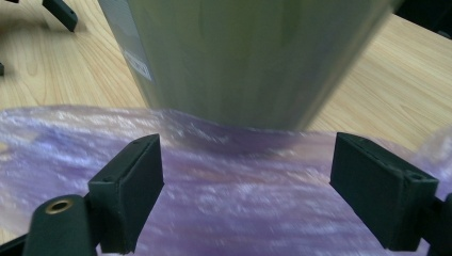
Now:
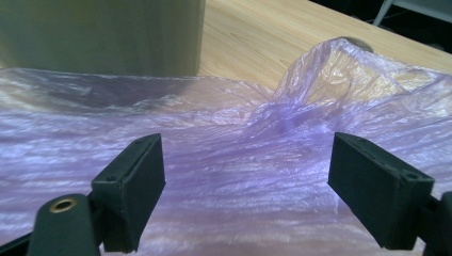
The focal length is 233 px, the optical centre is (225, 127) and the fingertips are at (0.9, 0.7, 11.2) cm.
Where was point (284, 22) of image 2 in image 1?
[400, 57]
